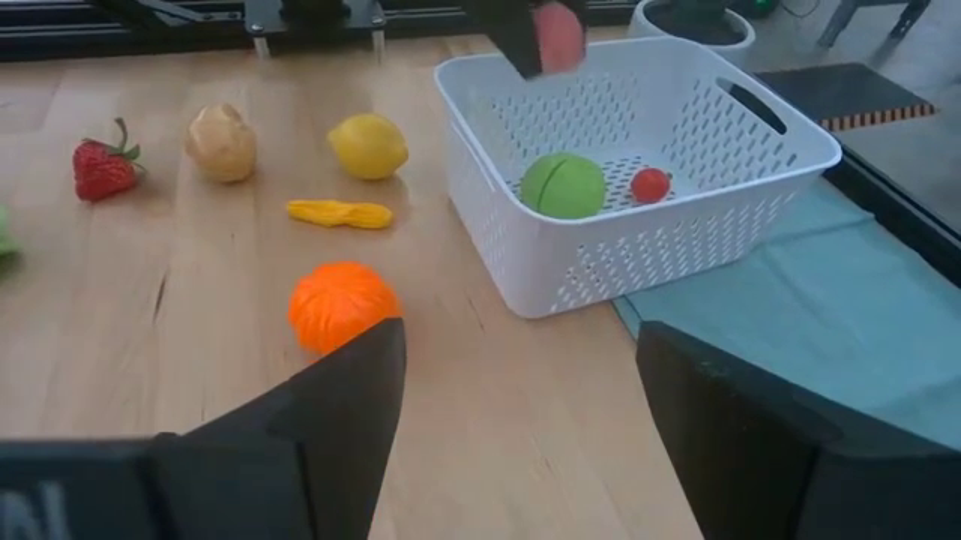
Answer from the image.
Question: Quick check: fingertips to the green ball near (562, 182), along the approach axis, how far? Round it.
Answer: Around 20 centimetres

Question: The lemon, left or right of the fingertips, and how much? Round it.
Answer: 8 centimetres left

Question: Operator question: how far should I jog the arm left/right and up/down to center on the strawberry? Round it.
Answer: 24 centimetres left, 1 centimetre up

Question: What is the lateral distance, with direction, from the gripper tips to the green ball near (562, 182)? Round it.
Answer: 4 centimetres right

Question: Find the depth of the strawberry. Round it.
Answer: Around 30 centimetres

